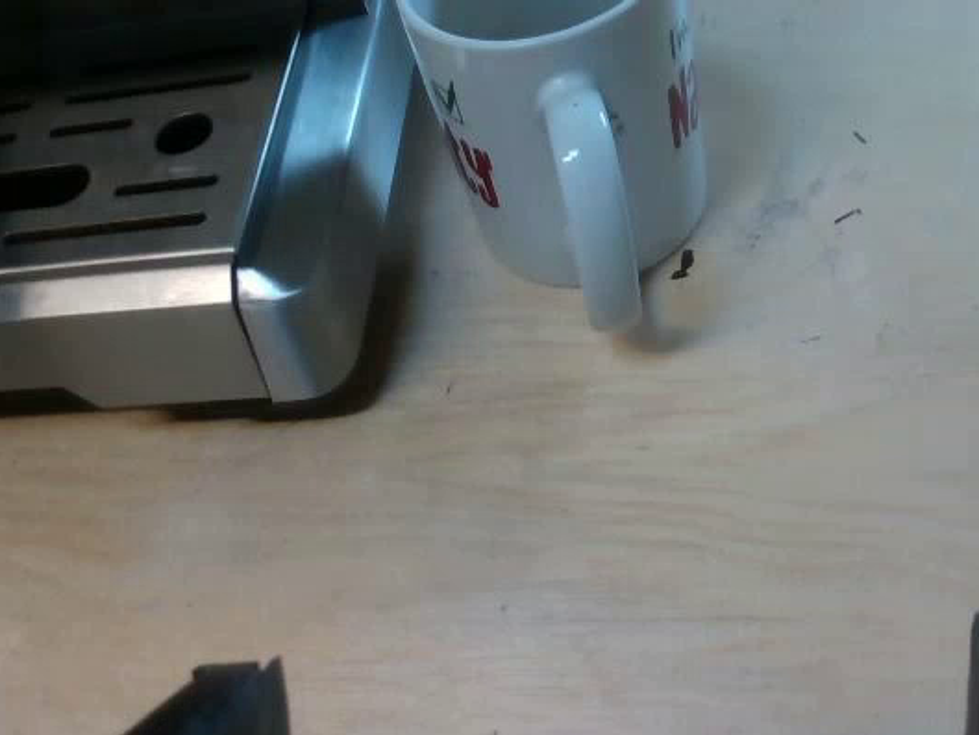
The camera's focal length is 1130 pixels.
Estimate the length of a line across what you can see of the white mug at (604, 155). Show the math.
True span ≈ 7.7 cm
Endpoints: (457, 170), (702, 146)
Span in the image = √((702 - 457)² + (170 - 146)²) = 246 px
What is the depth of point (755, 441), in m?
0.33
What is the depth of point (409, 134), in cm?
43.2
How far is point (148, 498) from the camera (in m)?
0.35
